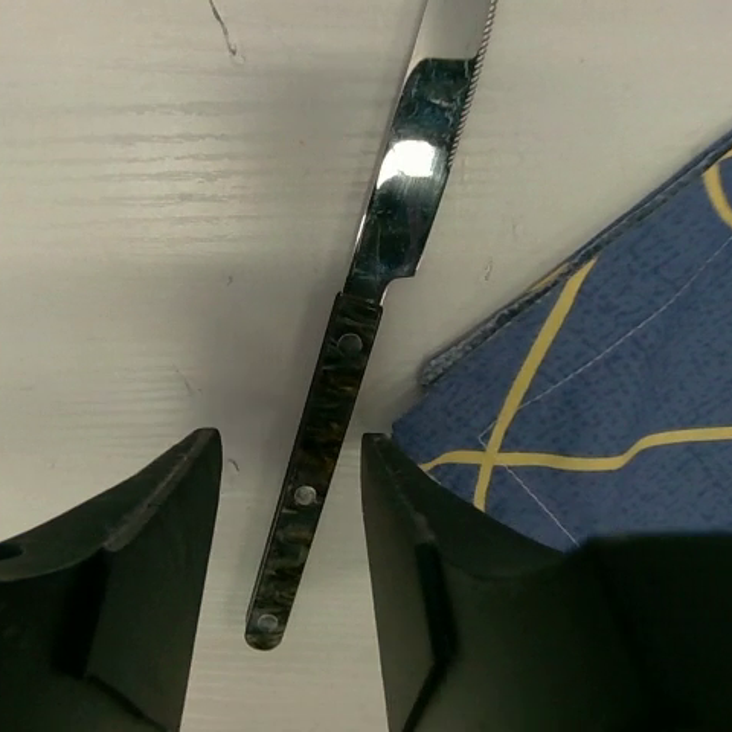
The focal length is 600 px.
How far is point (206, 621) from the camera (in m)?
0.191
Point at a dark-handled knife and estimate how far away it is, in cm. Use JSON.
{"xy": [349, 368], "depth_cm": 15.7}
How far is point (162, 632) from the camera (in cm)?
9.5
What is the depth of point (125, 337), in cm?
16.0
